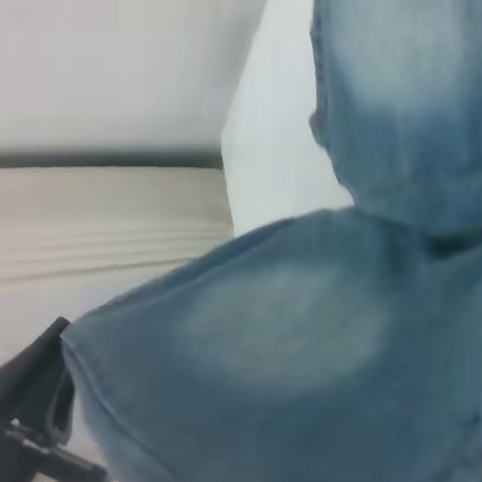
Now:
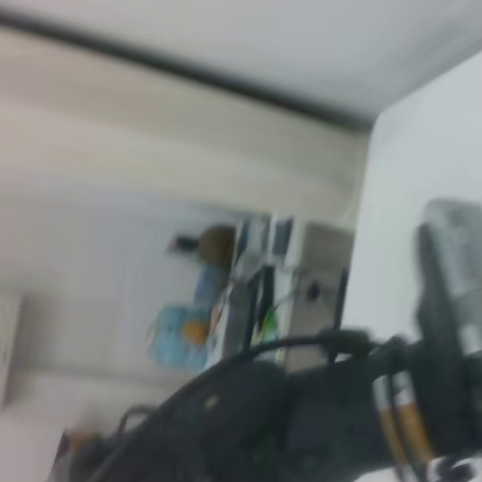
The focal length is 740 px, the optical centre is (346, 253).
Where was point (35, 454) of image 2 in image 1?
out of view
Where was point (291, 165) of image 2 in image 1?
[163, 215]
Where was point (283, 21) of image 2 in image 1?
[94, 81]
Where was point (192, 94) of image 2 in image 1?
[49, 182]
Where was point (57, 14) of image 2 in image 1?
out of view
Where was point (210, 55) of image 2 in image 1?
[52, 140]
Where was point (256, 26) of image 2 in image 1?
[75, 95]
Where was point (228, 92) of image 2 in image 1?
[86, 171]
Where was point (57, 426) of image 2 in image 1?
out of view
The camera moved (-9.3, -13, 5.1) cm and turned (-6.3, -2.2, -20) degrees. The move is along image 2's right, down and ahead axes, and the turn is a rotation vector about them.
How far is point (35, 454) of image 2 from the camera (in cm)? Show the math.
Match in image 1: out of view, so can't triangulate
Estimated depth ≈ 292.3 cm
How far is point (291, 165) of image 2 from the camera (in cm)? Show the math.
Match in image 1: (163, 215)
Lens distortion: small
With the camera's turn undone = (163, 215) rotated by (6.3, 2.2, 20) degrees = (228, 79)
Parallax in y = 79 - 165 = -86 px
Pixels from centre = 79 - 253 = -174 px
Depth = (focal length × move down - pixels from centre × move ahead) / parallax = (740 × (-13) - (-174) × 5.1) / (-86) = (-9620 - (-887.4)) / (-86) = -8732.6 / (-86) = 101.5 cm
